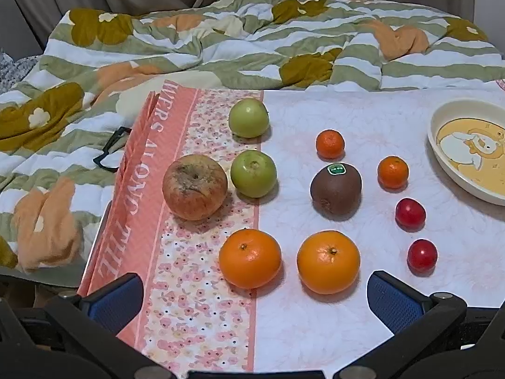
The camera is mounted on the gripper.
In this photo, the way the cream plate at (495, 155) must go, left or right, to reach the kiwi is left.
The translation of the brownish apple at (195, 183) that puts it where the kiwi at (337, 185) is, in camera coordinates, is 15 centimeters to the right, 0 centimeters down and 0 centimeters forward.
